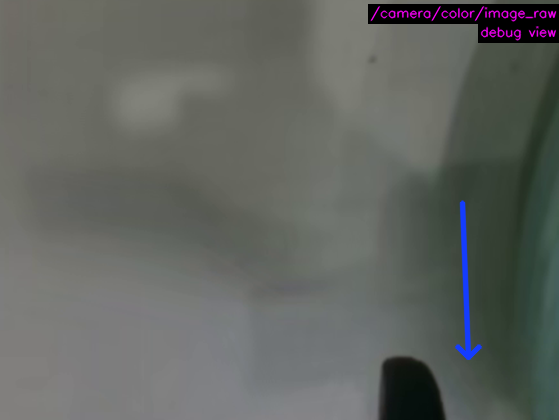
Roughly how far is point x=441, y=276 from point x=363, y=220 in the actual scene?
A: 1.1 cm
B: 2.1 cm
B
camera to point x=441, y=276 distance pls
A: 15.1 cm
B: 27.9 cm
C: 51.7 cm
A
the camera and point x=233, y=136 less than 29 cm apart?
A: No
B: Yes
B
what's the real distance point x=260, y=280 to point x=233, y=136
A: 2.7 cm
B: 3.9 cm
A
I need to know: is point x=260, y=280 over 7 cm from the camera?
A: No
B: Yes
B
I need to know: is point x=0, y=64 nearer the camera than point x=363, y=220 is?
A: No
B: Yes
B
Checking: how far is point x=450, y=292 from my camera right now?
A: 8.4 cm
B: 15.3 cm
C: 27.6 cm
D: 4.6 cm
B
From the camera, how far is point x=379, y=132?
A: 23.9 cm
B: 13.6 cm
B
